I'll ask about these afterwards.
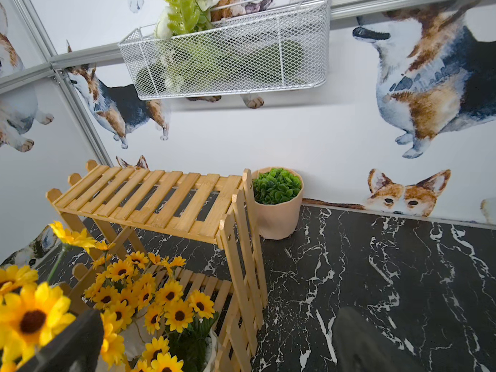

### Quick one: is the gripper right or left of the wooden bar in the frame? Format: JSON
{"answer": "right"}

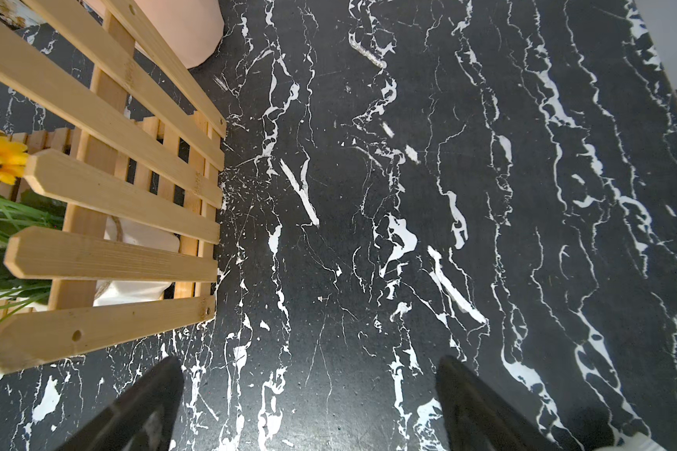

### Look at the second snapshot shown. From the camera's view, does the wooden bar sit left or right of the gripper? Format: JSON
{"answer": "left"}

